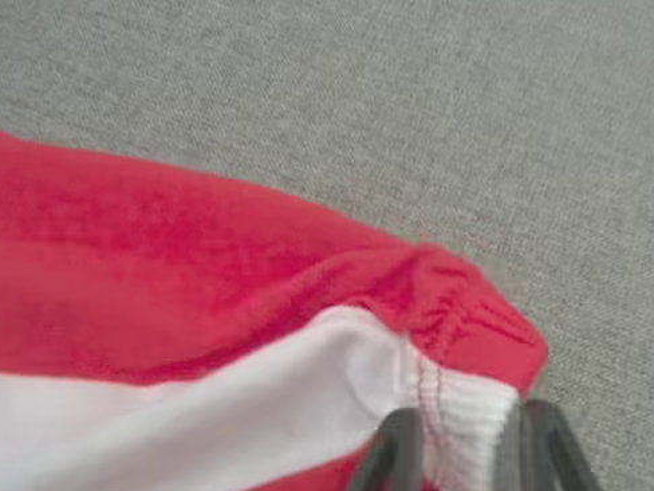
**How far from the camera would you say pixel (262, 242) is in cm?**
13 cm.

**As seen in the photo, which lies farther from the camera: pixel (351, 62) or pixel (216, 352)?**
Pixel (351, 62).

**What's the depth of pixel (326, 244) in this frame in cm?**
13 cm.

**Distance between pixel (10, 179) and pixel (152, 192) please
[cm]**
3 cm.

**Checking: how far is pixel (341, 400) from my camera right now in cm?**
11 cm.

**Distance, pixel (216, 352) to pixel (326, 244) in cm?**
3 cm.

**What's the distance from my viewpoint to pixel (152, 192) in cm?**
14 cm.

